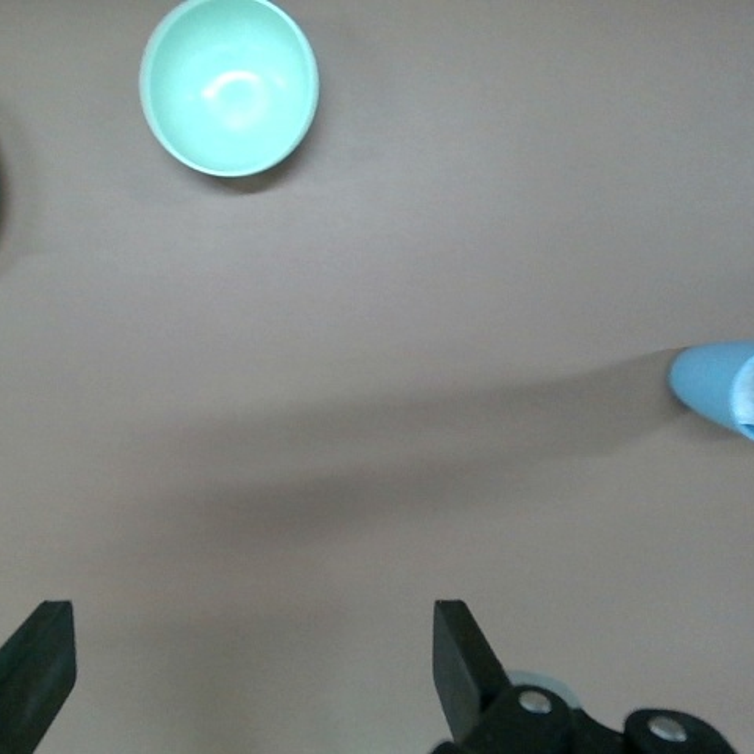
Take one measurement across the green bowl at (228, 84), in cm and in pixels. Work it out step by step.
Actual size ≈ 14.2 cm
Edges: (139, 89), (319, 89)
Size in the image = 319 - 139 = 180 px
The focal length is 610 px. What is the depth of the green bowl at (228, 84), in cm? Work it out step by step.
Distance from the camera = focal length × actual size / size in the image = 610 × 14.2 / 180 = 48.1 cm
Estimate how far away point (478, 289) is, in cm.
54.4
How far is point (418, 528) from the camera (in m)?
0.582
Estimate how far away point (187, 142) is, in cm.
50.8
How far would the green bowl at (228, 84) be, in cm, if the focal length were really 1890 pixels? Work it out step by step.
Distance from the camera = focal length × actual size / size in the image = 1890 × 14.2 / 180 = 149.1 cm
